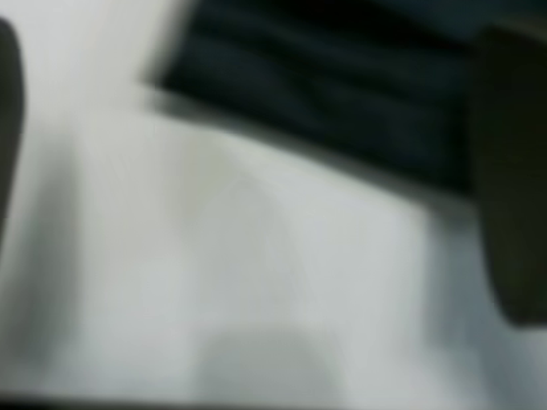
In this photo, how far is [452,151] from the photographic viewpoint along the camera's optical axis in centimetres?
14.6

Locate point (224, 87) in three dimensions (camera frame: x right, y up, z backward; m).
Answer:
(-0.010, 0.024, -0.147)

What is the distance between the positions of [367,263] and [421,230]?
0.045ft

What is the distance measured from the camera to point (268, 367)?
0.17m

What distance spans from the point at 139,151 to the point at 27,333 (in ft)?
0.18

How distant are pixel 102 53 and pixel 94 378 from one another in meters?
0.08

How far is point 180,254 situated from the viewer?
16.3cm

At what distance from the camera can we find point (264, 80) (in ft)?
0.48

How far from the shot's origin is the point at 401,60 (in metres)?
0.14

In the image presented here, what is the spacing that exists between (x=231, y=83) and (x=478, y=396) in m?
0.09

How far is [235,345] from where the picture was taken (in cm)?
16.9

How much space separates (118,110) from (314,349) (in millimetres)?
69

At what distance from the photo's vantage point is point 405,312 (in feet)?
0.53

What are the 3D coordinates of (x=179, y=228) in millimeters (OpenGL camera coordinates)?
(-21, -5, -160)

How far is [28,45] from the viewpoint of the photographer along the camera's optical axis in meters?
0.15

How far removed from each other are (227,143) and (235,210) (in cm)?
1.5

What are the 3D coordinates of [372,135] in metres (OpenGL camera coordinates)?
(0.020, 0.014, -0.146)

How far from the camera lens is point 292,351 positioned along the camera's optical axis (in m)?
0.17
